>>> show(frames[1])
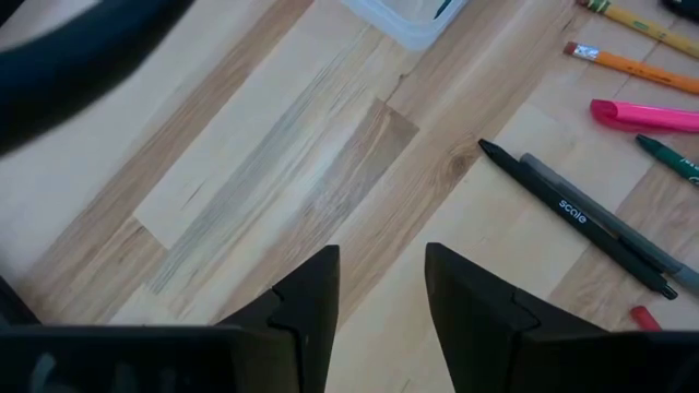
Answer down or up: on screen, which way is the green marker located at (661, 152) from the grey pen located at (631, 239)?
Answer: up
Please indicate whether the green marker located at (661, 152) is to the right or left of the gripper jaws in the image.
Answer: right
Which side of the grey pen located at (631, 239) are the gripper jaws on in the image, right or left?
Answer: left
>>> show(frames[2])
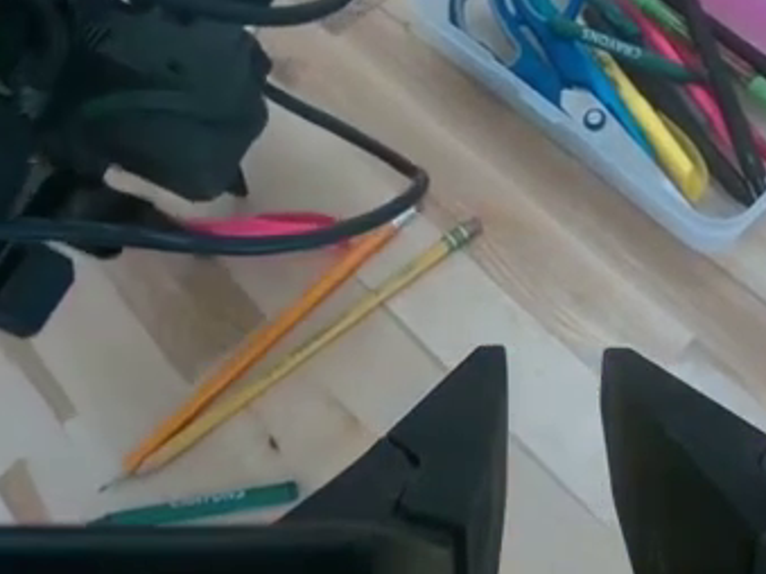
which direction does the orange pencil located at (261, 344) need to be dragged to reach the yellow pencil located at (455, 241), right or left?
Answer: right
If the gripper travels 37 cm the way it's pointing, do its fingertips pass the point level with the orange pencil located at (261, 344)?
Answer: yes
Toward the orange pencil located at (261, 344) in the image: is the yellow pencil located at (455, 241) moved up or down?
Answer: down
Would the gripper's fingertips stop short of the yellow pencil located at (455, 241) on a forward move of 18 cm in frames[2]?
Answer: yes
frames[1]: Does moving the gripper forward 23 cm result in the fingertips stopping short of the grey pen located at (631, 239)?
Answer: no
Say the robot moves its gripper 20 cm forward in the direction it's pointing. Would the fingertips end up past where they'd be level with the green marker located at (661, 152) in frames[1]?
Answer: yes
